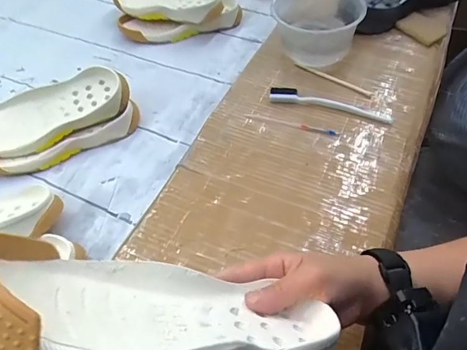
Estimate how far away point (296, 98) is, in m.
0.551
